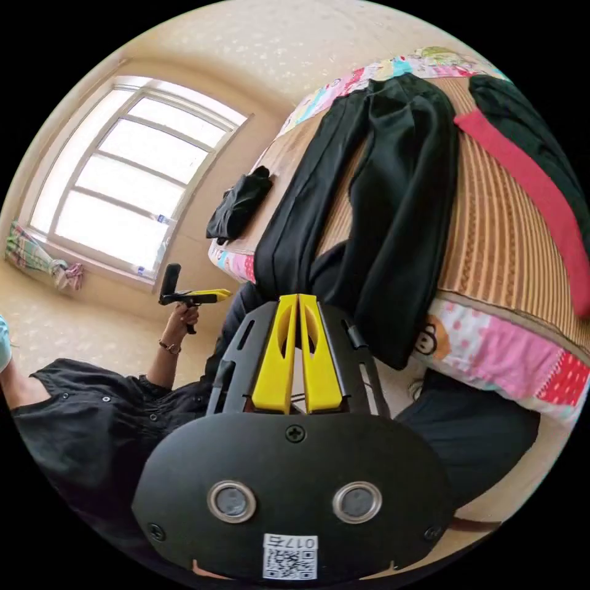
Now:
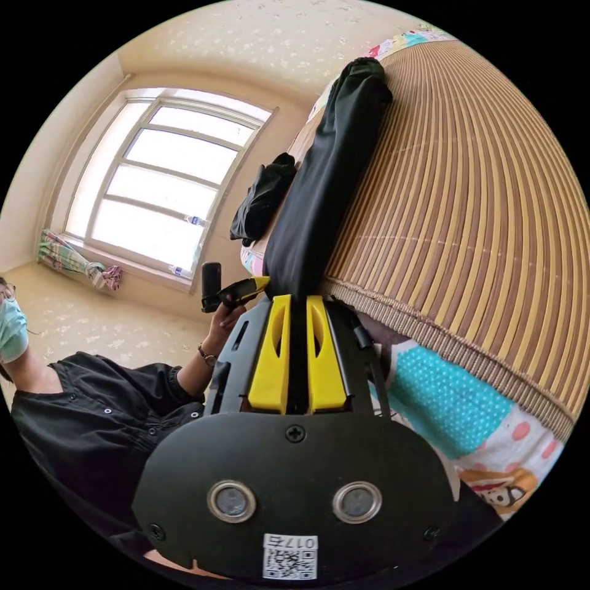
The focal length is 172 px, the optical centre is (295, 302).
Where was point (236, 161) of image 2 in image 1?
[207, 162]
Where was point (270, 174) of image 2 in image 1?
[251, 184]
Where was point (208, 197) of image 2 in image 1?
[175, 196]
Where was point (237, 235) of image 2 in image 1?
[215, 234]
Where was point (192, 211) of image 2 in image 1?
[158, 209]
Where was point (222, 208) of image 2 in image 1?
[189, 208]
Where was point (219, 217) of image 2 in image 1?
[185, 217]
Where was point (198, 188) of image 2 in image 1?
[166, 186]
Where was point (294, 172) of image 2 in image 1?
[270, 184]
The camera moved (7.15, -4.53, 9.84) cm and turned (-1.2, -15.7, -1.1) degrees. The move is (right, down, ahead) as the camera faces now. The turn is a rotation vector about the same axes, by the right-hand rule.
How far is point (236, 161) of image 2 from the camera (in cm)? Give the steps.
Match in image 1: (207, 162)
Lens distortion: too large to triangulate
Depth ≈ 114.0 cm
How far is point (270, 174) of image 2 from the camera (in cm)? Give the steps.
Match in image 1: (251, 184)
Lens distortion: too large to triangulate
Depth ≈ 43.7 cm
